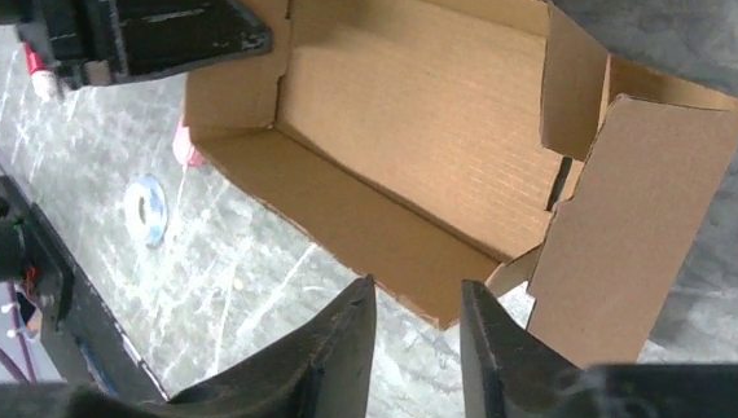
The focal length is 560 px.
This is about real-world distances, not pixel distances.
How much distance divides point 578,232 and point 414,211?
0.382 feet

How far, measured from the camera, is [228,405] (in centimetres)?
6.9

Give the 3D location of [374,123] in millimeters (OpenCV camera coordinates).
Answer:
(4, -40, 268)

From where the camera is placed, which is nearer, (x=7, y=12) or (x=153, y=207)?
(x=7, y=12)

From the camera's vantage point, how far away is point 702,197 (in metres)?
0.148

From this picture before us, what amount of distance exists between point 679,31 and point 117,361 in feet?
1.602

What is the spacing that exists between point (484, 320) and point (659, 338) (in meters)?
0.110

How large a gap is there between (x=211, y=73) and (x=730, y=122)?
22.9cm

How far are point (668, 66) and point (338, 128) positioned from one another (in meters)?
0.159

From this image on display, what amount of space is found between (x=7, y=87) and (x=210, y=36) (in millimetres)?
493

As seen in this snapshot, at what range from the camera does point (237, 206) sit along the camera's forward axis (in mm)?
355

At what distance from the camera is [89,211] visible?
1.700 feet

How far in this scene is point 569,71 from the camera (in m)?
0.153

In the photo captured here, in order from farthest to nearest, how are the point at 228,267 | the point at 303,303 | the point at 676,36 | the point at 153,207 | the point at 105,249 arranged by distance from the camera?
1. the point at 105,249
2. the point at 153,207
3. the point at 228,267
4. the point at 303,303
5. the point at 676,36

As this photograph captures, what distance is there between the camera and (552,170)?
0.202 metres

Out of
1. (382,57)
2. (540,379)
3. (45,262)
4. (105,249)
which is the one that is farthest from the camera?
(45,262)

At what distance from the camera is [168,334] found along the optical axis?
17.00 inches

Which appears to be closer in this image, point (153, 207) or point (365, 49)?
point (365, 49)

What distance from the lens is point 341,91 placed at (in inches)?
11.15

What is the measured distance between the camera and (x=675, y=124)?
0.435 feet

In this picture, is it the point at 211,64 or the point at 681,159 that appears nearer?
the point at 681,159

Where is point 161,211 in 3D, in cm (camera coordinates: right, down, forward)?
(-14.6, 0.2, 42.2)

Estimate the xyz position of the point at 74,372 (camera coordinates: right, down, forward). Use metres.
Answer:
(-0.276, 0.155, 0.563)
